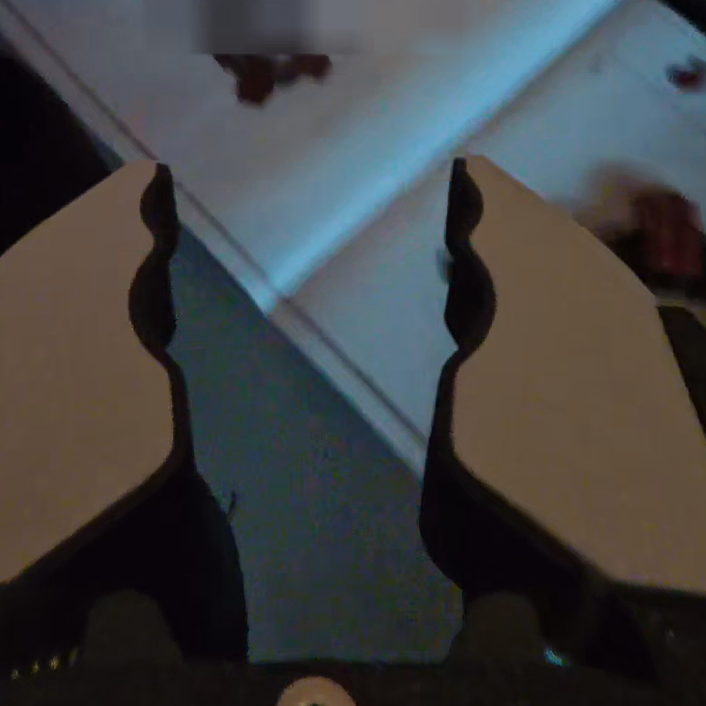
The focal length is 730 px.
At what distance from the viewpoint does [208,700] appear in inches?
2.19

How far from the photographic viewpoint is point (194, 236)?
0.22 meters

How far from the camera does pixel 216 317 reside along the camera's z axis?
213 mm

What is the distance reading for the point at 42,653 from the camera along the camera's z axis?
0.230 ft

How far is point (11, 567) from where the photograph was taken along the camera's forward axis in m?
0.07

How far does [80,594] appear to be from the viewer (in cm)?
6.9
